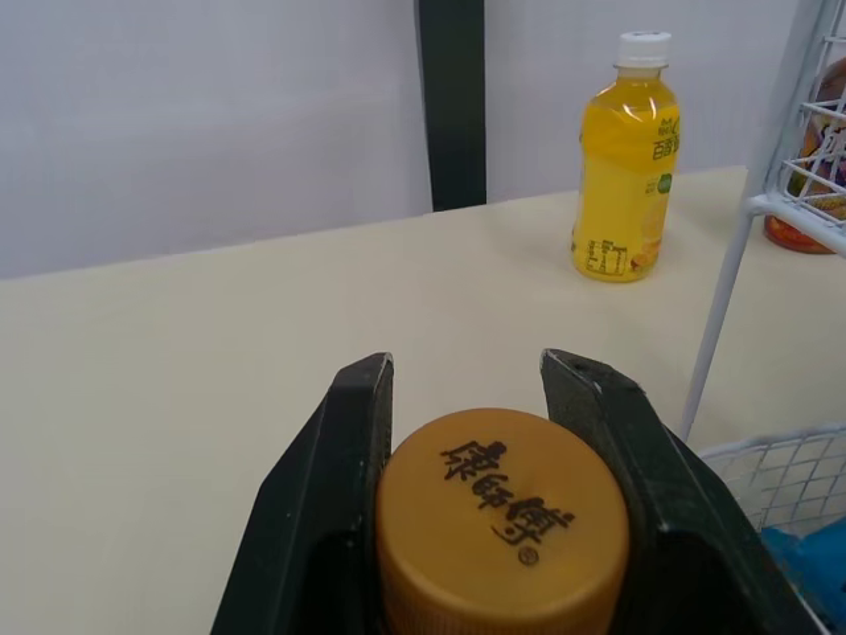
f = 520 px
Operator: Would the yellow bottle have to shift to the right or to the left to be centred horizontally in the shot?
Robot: left
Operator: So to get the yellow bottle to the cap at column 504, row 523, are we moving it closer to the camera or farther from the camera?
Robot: closer
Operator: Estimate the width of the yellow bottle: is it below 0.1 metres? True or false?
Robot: true
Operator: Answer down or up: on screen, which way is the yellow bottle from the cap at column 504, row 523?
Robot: up
